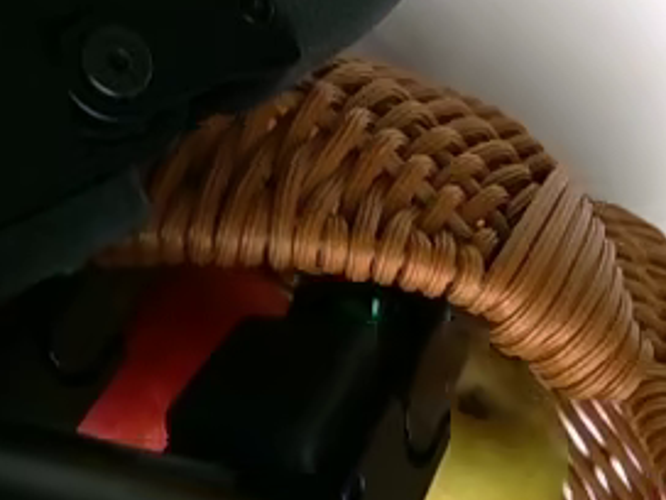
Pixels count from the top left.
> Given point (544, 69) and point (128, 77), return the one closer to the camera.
point (128, 77)
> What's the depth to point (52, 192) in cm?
about 7.8 cm
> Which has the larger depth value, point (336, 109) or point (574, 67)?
point (574, 67)
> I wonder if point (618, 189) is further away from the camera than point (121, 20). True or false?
true
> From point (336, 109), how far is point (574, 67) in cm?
about 10.6 cm
